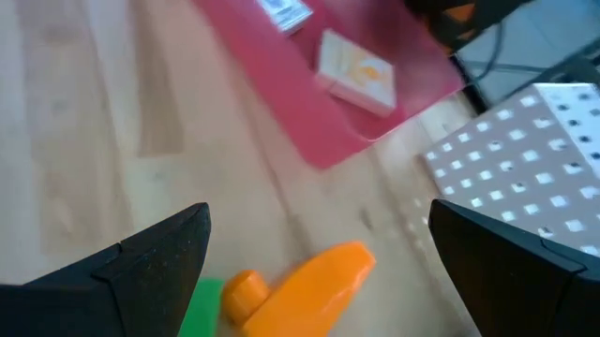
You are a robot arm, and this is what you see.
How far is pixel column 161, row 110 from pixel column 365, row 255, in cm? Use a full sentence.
The estimated distance from pixel column 365, row 255 to pixel column 161, row 110 is 17.7cm.
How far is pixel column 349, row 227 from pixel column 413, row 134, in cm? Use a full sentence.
The estimated distance from pixel column 413, row 134 to pixel column 349, row 227 is 15.7cm.
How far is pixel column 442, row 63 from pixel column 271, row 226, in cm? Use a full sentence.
The estimated distance from pixel column 271, row 226 to pixel column 442, row 63 is 24.3cm.
